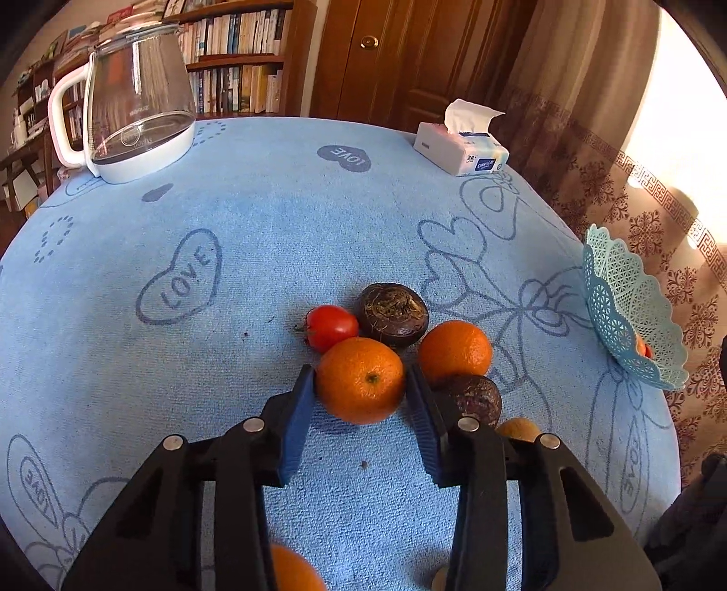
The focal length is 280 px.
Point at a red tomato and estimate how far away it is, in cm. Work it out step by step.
Location: (331, 327)
Edge pixels: (306, 337), (352, 313)
Apparent size = sqrt((352 - 306)^2 + (337 - 313)^2) = 52 px
Real size ≈ 2.6 cm
Depth = focal length * real size / apparent size = 280 * 2.6 / 52 = 14.0 cm
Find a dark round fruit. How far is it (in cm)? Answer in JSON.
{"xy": [392, 313], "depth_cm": 15.0}
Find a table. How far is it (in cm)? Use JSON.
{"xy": [255, 218], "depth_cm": 20.4}
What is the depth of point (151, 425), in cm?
10.1
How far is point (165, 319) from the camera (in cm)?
13.8
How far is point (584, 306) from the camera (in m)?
0.229
